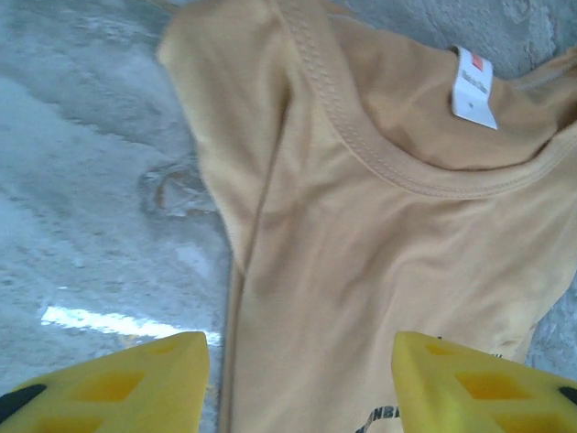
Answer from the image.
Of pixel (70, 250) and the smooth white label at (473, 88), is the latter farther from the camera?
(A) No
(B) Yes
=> (B)
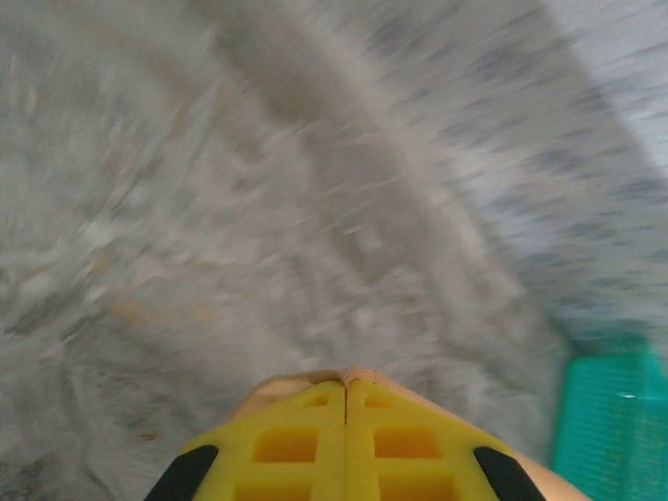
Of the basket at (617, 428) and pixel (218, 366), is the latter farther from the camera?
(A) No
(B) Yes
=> (A)
